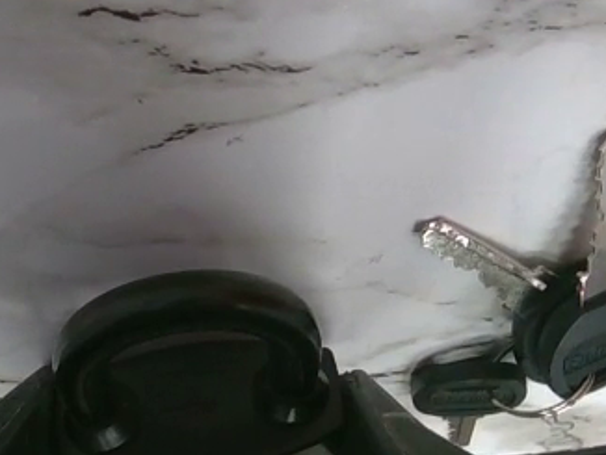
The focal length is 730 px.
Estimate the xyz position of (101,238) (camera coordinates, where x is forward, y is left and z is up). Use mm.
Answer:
(114, 32, -2)

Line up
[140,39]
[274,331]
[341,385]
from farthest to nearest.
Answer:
1. [341,385]
2. [274,331]
3. [140,39]

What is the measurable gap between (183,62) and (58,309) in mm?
57

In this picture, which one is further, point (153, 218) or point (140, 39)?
point (153, 218)

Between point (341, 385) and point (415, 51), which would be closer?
point (415, 51)

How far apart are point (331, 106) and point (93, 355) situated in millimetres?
54

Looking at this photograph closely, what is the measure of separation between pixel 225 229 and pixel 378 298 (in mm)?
41

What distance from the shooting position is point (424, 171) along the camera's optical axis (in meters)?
0.119

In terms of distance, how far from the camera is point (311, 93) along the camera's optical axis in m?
0.101

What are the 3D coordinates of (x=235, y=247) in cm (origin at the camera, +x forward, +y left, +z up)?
(12.4, 1.2, -0.4)

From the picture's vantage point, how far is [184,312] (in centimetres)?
10.8

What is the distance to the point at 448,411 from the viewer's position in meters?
0.182

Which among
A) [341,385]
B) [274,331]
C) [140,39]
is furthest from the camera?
[341,385]

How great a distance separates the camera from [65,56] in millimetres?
88

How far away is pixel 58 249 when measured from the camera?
114mm

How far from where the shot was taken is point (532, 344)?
151 mm

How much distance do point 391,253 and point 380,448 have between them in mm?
43

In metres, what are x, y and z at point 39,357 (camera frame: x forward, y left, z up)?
(0.137, 0.052, -0.025)

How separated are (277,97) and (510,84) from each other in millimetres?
34

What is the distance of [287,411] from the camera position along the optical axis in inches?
5.39

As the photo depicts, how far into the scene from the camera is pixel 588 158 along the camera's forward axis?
0.126 meters

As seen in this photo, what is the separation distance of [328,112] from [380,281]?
4.7 centimetres
